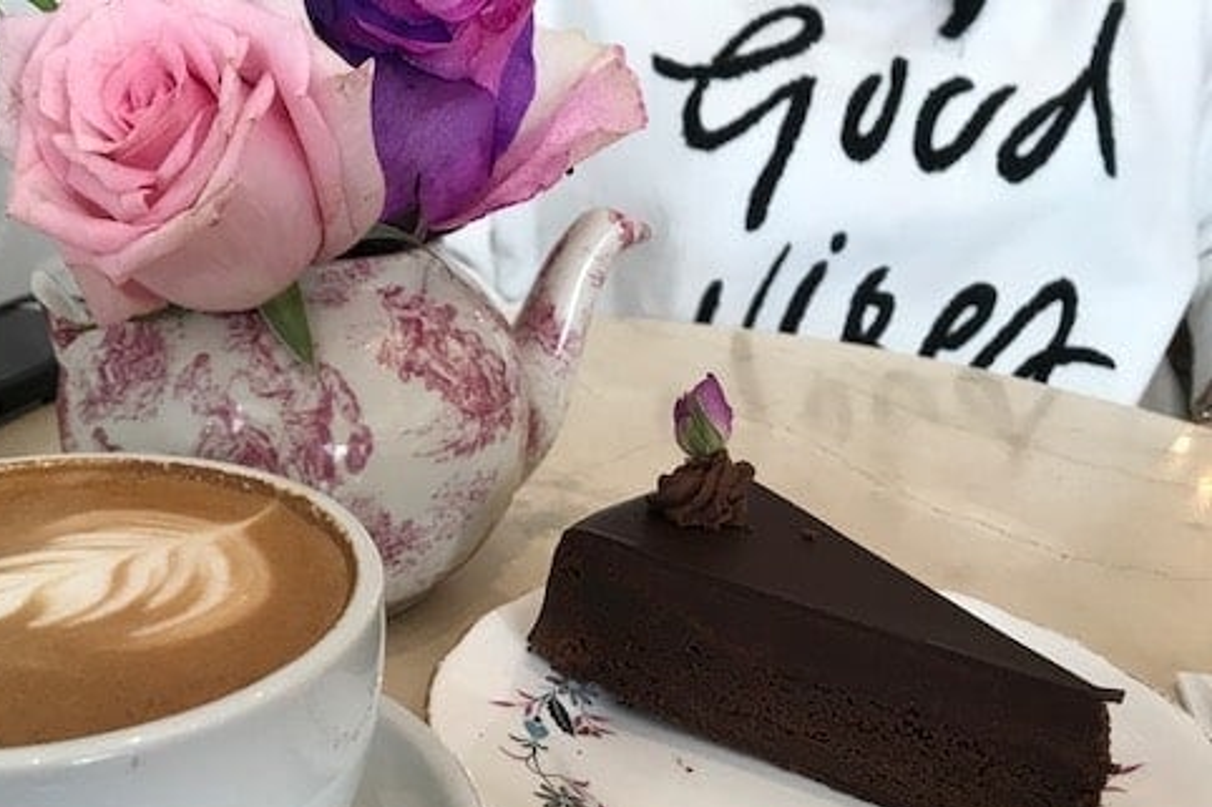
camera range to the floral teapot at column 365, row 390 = 48.4 cm
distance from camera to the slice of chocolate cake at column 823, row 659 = 49.3 cm
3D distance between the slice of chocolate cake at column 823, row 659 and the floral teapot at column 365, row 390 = 11.0 cm
